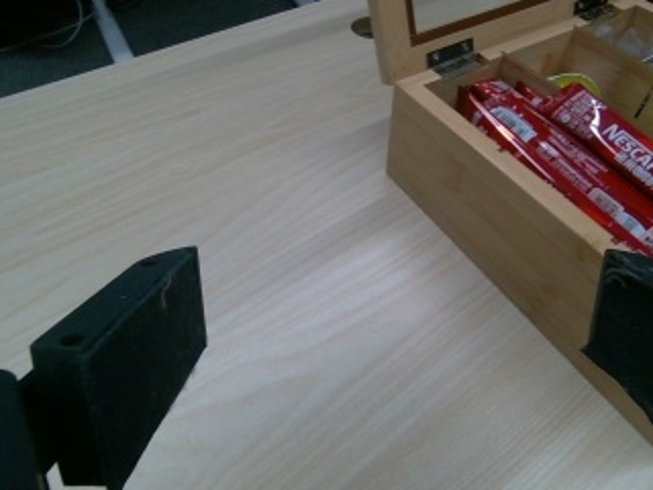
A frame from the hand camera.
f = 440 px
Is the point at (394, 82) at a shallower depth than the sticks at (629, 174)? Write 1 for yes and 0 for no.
0

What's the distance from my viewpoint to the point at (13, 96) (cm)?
40.2

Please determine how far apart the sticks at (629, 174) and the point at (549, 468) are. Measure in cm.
14.9

